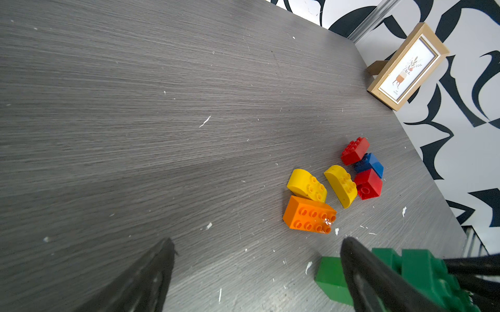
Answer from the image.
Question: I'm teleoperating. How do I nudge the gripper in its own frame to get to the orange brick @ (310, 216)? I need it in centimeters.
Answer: The gripper should go 6.7 cm right, 7.4 cm down and 9.2 cm forward.

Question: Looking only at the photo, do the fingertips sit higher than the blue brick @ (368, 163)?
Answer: No.

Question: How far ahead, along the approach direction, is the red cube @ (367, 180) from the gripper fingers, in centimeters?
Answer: The red cube @ (367, 180): 18.4 cm.

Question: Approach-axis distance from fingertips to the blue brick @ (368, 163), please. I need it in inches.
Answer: 8.5 in from the fingertips.

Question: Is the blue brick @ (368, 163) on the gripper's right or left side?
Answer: Right, as far as I can tell.

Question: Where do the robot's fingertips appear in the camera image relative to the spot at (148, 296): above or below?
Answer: In the camera image, the robot's fingertips are above the spot at (148, 296).

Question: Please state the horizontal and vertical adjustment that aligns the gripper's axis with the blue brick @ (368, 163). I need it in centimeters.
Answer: Aligning the claw with the blue brick @ (368, 163) in the end effector's frame takes 21.2 cm right and 7.9 cm down.

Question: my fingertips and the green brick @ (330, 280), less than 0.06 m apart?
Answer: No.

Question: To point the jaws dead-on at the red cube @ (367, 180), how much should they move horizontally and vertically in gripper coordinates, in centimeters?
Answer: To line the gripper up with the red cube @ (367, 180) in its own frame, it should move 19.3 cm right and 9.1 cm down.

